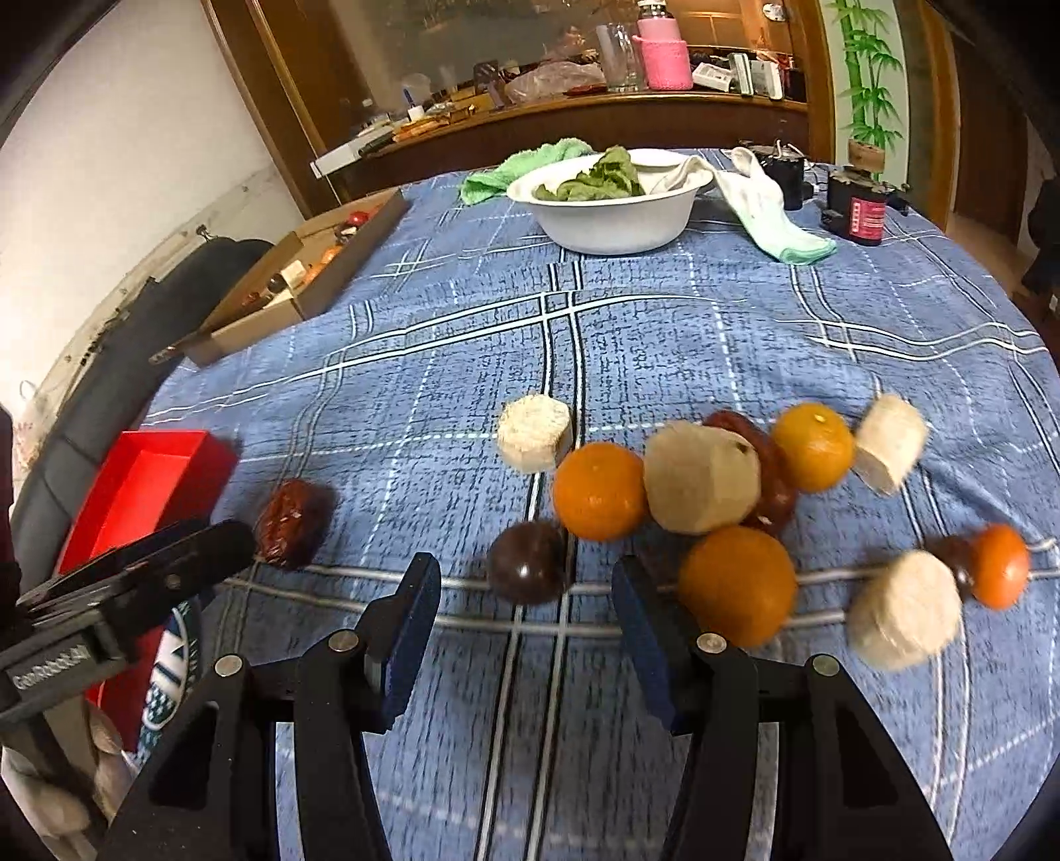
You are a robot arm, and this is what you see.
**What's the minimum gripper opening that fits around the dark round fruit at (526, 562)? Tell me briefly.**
About 2.5 centimetres, judging by the image.

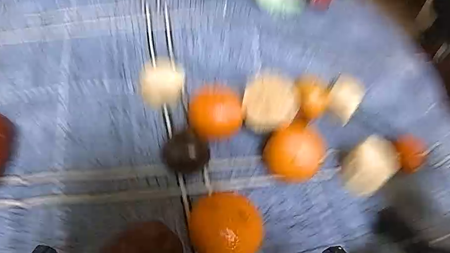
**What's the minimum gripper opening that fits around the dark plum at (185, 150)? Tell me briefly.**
About 2.4 centimetres, judging by the image.

